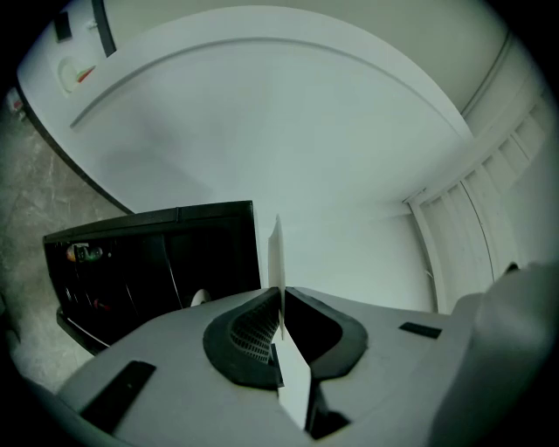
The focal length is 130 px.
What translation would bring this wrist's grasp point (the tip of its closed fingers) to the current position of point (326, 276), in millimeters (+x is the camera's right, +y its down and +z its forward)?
(322, 336, 778)

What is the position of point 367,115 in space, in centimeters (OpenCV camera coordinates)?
(35.1, -43.5, 38.9)

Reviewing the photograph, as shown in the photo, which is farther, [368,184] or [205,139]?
[368,184]

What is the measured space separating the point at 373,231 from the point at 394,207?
0.467m

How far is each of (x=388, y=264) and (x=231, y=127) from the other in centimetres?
144.4

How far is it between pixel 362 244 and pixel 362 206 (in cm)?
35.6

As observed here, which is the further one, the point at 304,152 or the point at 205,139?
the point at 304,152

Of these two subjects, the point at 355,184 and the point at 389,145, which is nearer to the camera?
the point at 389,145

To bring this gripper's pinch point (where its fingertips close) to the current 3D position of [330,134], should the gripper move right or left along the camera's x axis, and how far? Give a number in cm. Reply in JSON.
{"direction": "right", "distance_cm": 20.5}

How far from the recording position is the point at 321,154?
58.1cm

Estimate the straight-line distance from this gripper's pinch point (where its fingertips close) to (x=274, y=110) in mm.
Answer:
515

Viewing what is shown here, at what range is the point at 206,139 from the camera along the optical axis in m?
0.423

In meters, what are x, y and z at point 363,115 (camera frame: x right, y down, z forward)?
(0.334, -0.432, 0.391)

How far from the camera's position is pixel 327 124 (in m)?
0.436

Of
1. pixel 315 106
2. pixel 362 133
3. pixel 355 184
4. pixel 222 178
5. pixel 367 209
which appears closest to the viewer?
pixel 315 106

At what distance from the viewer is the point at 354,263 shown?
3.061 ft

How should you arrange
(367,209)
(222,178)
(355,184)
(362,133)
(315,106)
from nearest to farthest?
(315,106) → (362,133) → (222,178) → (355,184) → (367,209)

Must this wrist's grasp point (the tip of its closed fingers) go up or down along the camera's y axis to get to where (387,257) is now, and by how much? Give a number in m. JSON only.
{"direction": "down", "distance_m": 0.262}

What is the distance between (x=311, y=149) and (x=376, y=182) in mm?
616

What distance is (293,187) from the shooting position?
783 millimetres

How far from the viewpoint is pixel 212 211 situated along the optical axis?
16.3 cm

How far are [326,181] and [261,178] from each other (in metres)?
0.390

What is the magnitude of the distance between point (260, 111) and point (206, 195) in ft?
1.791

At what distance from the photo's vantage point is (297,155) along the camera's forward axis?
57.3 cm

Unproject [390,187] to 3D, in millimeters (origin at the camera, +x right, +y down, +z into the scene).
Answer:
(927, -299, 902)

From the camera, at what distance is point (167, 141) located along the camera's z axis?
1.231 feet

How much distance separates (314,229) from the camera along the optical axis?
3.208ft
